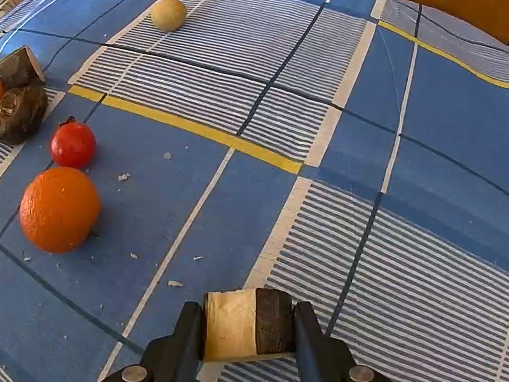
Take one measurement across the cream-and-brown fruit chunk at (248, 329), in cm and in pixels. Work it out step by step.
Physical size ≈ 2.6 cm
Edges: (247, 288), (249, 362)
Size in the image = √((249 − 247)² + (362 − 288)²) = 74 px
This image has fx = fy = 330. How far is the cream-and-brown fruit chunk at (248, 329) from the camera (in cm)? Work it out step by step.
Depth = focal length × physical size / size in the image = 330 × 2.6 / 74 = 11.6 cm
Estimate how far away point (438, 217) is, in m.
0.148
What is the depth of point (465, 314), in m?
0.128
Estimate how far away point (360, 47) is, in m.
0.197
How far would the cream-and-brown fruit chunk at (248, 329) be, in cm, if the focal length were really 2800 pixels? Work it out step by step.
Depth = focal length × physical size / size in the image = 2800 × 2.6 / 74 = 98.4 cm
